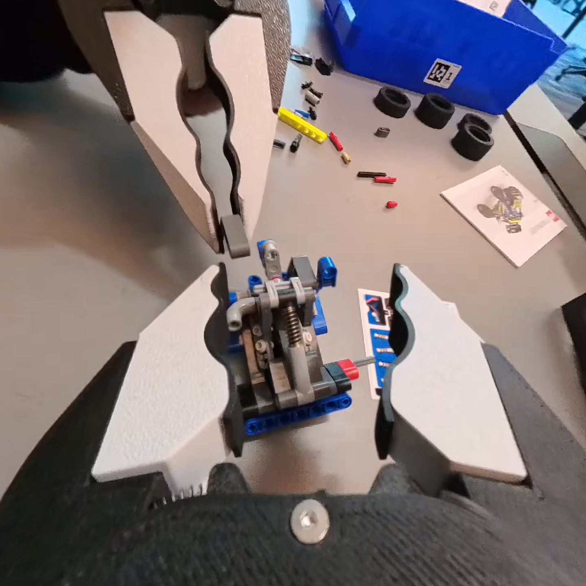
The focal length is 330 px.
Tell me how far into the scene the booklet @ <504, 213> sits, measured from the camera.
Approx. 34.0 centimeters.
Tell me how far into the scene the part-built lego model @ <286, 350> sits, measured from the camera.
Approx. 15.5 centimeters.
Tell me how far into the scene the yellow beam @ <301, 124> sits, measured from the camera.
Approx. 31.5 centimeters.
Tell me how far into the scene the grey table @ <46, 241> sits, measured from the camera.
Approx. 19.4 centimeters.
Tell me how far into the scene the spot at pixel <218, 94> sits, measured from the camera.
Approx. 15.8 centimeters.
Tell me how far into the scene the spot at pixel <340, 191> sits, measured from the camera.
Approx. 29.0 centimeters.
